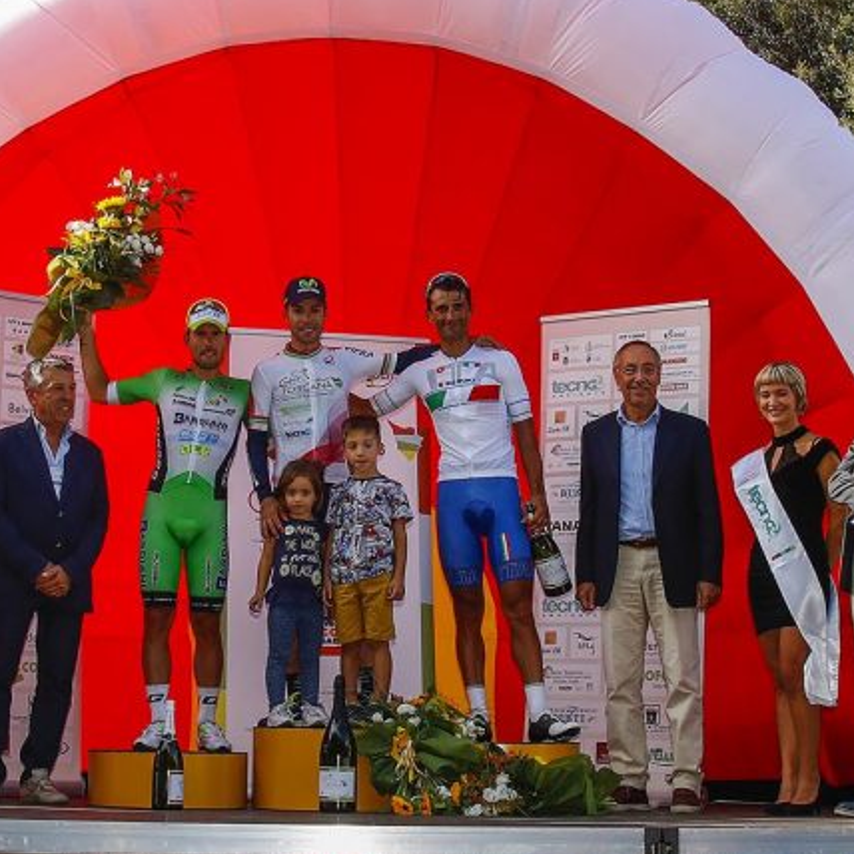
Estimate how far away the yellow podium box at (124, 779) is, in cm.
704.7
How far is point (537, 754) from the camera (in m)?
7.195
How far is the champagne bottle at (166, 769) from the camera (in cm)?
698.0
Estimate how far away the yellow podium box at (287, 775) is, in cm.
709.4
